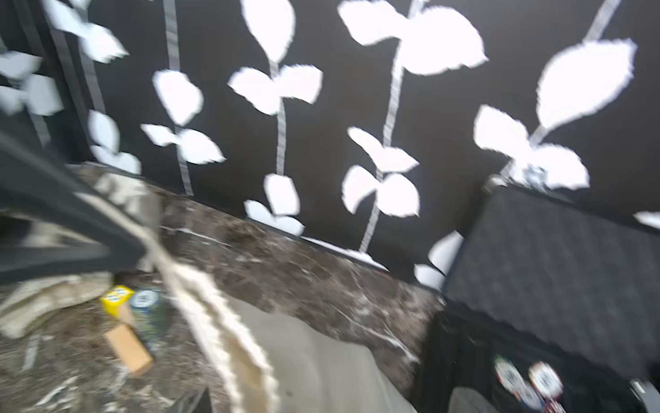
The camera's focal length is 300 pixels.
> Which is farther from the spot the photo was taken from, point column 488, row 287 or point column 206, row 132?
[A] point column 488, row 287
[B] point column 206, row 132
B
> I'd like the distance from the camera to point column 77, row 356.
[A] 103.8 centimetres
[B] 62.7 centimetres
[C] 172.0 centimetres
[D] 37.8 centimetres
D
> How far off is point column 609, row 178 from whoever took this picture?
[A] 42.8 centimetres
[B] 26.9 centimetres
A
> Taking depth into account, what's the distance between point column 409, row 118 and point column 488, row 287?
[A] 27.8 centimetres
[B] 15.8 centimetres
A
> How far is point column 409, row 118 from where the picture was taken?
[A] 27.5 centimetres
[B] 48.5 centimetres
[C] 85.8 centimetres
B
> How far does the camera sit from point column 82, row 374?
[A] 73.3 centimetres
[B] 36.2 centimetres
B
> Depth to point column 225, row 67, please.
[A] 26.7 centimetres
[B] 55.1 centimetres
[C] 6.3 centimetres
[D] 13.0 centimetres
B
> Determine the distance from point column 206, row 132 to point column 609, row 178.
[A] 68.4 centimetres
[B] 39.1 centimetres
A
